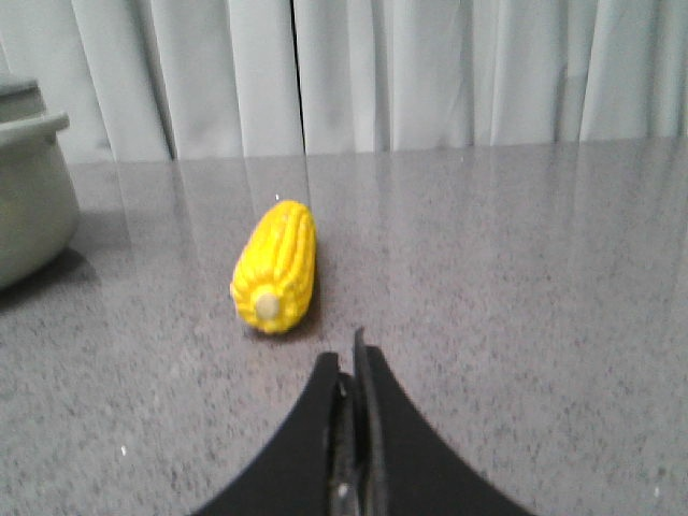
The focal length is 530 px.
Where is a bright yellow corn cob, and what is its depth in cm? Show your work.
Location: (271, 287)
Edges: (241, 256), (313, 275)
Apparent size = √((313 − 241)² + (275 − 256)²) = 74 px
Physical size ≈ 4.6 cm
Distance = focal length × physical size ÷ apparent size = 530 × 4.6 ÷ 74 = 32.9 cm
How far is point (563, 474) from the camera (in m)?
0.219
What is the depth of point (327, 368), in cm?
10.3
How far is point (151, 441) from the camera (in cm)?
25.1
